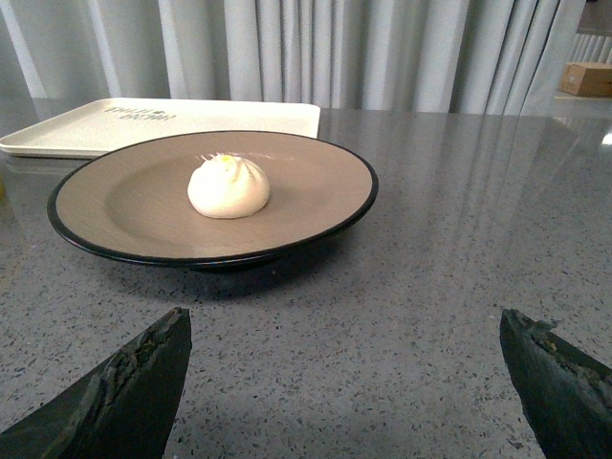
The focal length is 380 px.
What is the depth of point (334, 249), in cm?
28.3
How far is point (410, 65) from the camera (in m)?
0.68
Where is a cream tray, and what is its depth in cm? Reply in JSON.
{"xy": [87, 129], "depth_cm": 55.2}
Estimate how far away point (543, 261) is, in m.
0.28
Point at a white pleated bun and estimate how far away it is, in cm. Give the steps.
Position in the image: (228, 186)
Edges: (188, 186), (269, 186)
Size in pixels = 269 − 188 = 81 px
Real size ≈ 5.7 cm
Distance from the camera = focal length × real size ÷ size in pixels = 380 × 5.7 ÷ 81 = 26.7 cm
